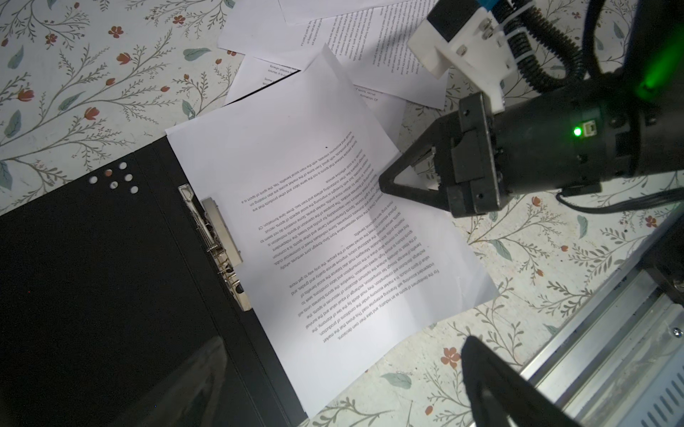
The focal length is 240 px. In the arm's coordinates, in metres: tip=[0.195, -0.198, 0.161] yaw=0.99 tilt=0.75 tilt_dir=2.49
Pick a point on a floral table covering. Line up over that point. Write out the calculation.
Floral table covering: at (112, 68)
Spot straight below the gripper: (330, 313)
Offset right in the picture ≈ -0.260 m
Offset up in the picture ≈ 0.259 m
Picture right, in the arm's axes = (cos(yaw), sin(yaw)) = (cos(0.99), sin(0.99)) = (0.549, 0.836)
Picture up, in the arm's axes = (-sin(yaw), cos(yaw)) = (-0.836, 0.549)
Move = offset right × picture right + offset up × picture up = -0.260 × (0.549, 0.836) + 0.259 × (-0.836, 0.549) = (-0.359, -0.075) m
New position = tip + move = (0.195, -0.198) + (-0.359, -0.075) = (-0.164, -0.273) m
Length of the move = √((-0.359)² + (-0.075)²) = 0.367 m
Already lined up (within 0.02 m)? 0.367 ≥ 0.02, so no
